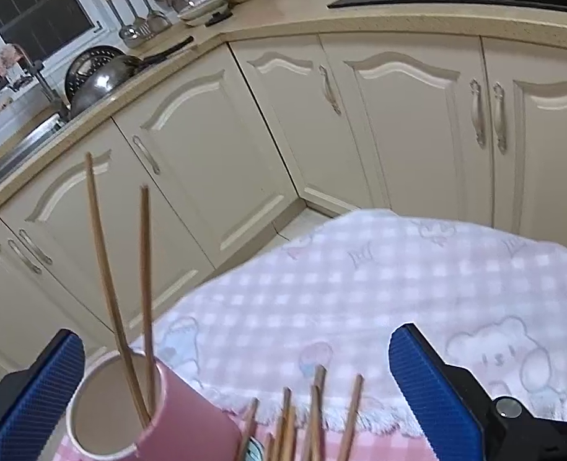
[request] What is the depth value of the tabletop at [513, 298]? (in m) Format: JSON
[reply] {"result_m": 0.263}
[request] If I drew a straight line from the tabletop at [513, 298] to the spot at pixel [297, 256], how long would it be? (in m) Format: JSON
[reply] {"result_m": 0.213}
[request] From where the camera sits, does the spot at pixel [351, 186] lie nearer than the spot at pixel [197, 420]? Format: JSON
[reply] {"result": false}
